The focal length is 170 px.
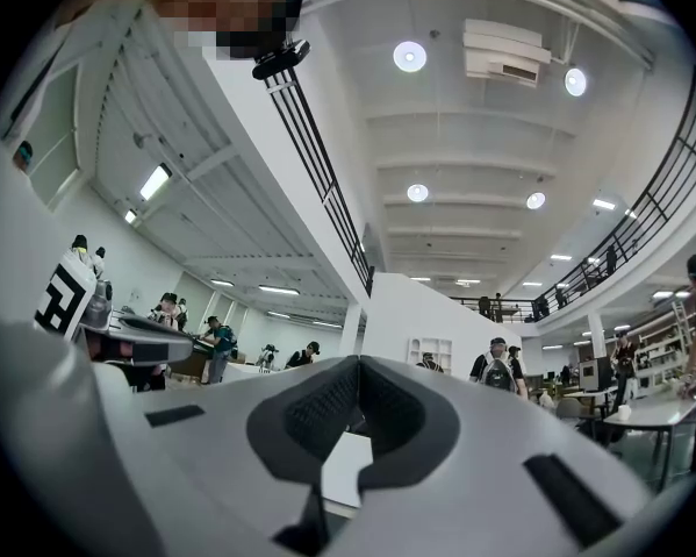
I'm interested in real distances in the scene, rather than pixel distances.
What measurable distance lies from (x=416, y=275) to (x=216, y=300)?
405.91 inches

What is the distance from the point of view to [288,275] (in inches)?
159.75

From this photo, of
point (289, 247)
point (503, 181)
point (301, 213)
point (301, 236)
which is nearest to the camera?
point (301, 213)

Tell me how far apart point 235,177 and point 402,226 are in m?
6.552

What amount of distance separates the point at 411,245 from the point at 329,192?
617.7cm

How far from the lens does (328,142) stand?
2832mm

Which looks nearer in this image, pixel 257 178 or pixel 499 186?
pixel 257 178

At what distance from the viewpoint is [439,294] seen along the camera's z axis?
449.6 centimetres

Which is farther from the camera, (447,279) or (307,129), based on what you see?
(447,279)

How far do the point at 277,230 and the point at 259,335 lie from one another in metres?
6.776

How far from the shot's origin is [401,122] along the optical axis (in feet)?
11.582

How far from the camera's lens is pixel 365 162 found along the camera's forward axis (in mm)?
4128

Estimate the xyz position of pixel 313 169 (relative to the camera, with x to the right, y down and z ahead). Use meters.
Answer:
(-0.532, -1.603, 2.314)

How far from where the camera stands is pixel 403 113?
3249mm

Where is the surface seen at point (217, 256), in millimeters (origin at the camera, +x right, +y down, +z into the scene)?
(-3390, -541, 4017)

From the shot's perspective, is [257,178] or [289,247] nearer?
[257,178]

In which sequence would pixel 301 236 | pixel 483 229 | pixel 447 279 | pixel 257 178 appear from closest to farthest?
pixel 257 178
pixel 301 236
pixel 483 229
pixel 447 279

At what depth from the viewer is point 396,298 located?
4.849 m

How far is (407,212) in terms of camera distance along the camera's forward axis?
635.2 cm

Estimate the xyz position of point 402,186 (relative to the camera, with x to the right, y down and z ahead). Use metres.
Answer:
(1.866, -3.177, 5.452)

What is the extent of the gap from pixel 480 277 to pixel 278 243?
1036.7 centimetres

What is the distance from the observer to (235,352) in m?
3.669

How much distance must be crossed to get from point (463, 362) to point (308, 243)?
426.4 cm
